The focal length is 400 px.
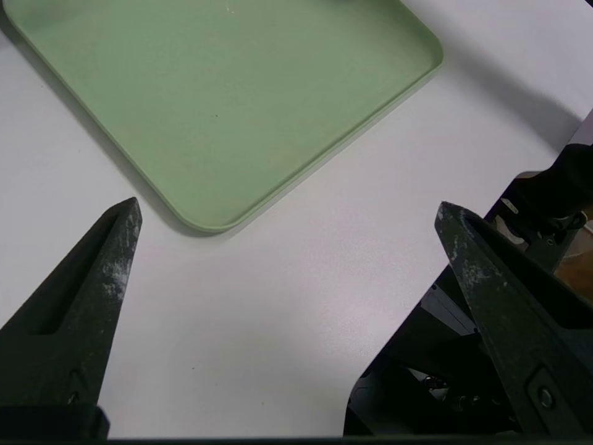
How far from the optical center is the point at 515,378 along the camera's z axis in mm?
91

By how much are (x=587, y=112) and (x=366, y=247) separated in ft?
1.353

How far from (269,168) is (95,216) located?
0.141m

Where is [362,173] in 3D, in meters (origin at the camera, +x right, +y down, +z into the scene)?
(0.059, -0.045, 0.371)

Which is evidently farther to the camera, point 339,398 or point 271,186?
point 271,186

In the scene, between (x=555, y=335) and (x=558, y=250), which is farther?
(x=558, y=250)

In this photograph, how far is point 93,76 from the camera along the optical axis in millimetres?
305

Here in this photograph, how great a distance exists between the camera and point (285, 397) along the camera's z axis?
10.56 inches

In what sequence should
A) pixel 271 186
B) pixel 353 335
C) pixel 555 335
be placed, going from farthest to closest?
pixel 271 186 → pixel 353 335 → pixel 555 335

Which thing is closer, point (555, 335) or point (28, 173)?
point (555, 335)

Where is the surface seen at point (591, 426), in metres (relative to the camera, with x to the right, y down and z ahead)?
(0.049, 0.034, 0.071)

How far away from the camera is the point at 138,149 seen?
0.968 ft

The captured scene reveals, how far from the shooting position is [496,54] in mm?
530

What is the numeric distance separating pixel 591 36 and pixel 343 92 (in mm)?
487

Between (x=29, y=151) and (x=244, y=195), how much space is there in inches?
6.26

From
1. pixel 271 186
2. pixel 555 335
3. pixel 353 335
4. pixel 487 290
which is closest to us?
pixel 555 335

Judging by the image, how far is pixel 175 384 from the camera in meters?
0.245

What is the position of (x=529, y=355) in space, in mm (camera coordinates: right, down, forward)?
(47, 27, 86)

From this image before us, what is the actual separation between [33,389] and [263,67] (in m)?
0.360

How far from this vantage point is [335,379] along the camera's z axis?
286 millimetres

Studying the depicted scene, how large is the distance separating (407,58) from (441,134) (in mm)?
99

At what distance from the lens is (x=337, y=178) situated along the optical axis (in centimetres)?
35.8

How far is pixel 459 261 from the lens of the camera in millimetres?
113
